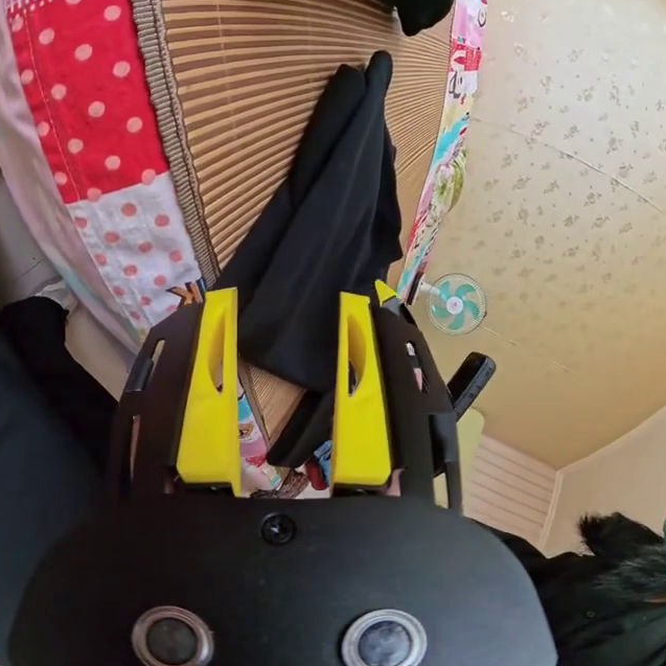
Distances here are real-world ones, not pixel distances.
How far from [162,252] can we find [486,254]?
6.880ft

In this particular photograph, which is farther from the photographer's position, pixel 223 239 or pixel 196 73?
pixel 223 239

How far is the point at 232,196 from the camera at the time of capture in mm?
227

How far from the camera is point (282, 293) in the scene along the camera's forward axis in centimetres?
32.3

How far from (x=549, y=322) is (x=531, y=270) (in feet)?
1.56

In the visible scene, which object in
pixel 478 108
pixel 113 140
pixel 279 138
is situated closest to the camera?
pixel 113 140

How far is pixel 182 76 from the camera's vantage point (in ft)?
0.42

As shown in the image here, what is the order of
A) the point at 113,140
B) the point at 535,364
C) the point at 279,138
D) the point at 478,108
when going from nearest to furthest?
the point at 113,140 → the point at 279,138 → the point at 478,108 → the point at 535,364

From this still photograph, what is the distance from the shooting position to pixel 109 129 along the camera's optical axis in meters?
0.12

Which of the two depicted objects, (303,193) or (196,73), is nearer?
(196,73)

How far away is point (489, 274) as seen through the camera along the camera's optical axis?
194.8cm

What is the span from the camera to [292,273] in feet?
1.03

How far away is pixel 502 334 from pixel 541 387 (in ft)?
2.41

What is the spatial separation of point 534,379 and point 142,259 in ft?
9.67

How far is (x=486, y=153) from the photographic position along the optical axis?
1392 mm

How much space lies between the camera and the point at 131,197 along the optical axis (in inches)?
6.28

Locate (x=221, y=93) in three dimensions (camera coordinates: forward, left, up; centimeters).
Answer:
(15.9, 7.7, 17.4)

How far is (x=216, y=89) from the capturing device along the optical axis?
0.15m

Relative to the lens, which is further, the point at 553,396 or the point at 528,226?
the point at 553,396

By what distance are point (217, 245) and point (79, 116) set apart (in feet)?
0.51

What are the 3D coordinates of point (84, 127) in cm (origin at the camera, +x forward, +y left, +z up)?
(10.8, 14.9, 12.3)

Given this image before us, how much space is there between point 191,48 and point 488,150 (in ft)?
5.95

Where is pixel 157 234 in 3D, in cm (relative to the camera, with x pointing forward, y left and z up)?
(19.2, 13.4, 7.4)
